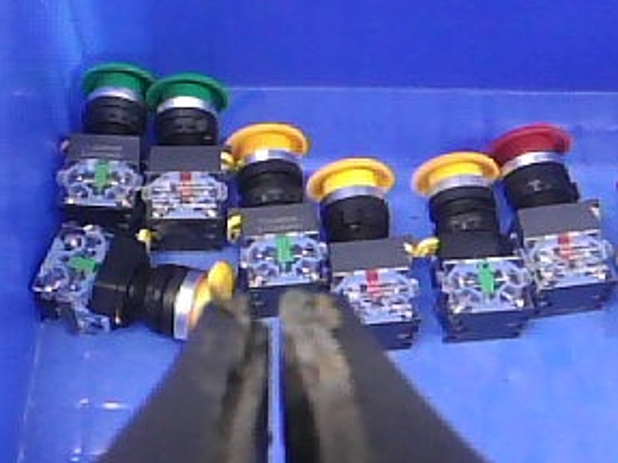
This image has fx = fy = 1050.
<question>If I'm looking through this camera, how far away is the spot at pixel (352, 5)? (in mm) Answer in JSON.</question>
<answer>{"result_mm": 469}</answer>
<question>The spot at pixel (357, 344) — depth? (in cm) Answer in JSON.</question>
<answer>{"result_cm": 11.7}</answer>
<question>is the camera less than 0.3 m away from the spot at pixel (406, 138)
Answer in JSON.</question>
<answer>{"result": false}</answer>
